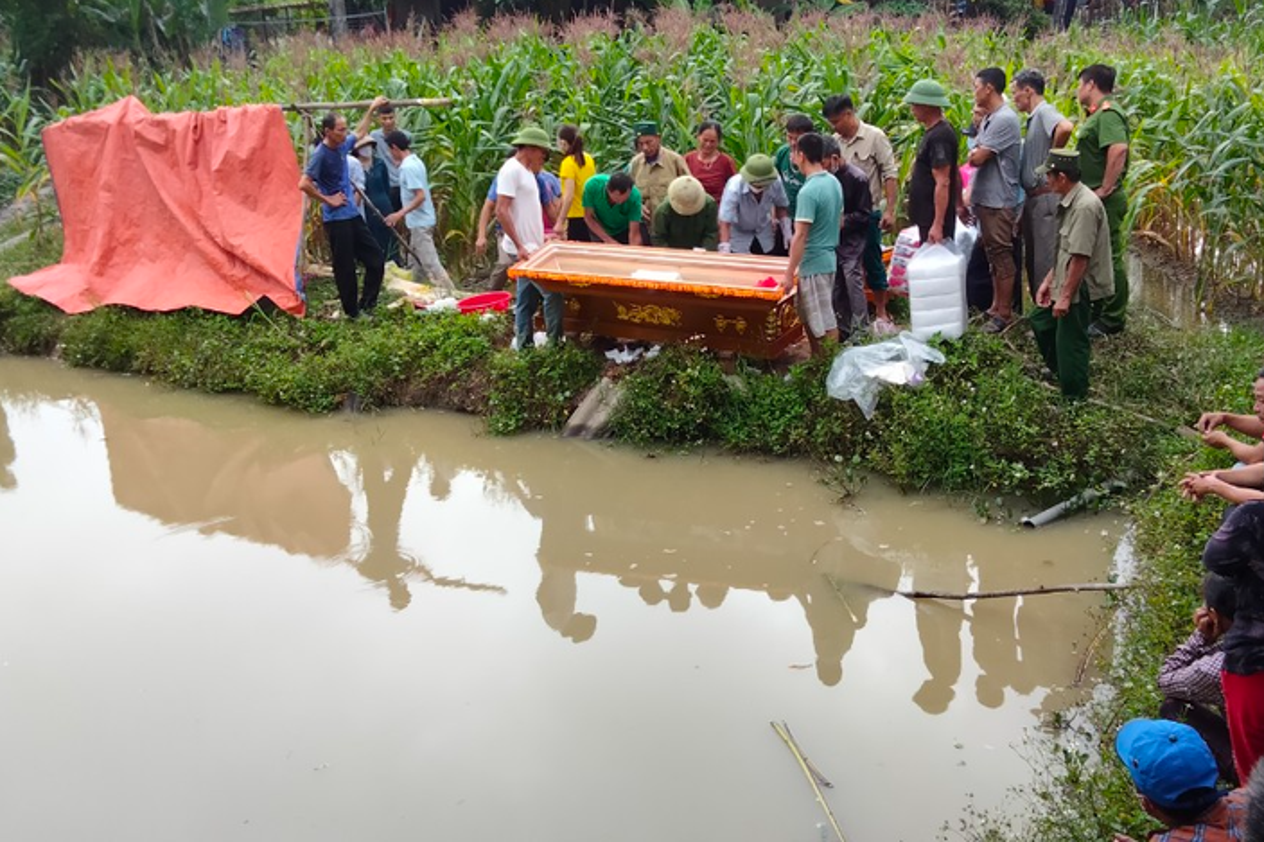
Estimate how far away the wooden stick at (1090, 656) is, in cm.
499.8
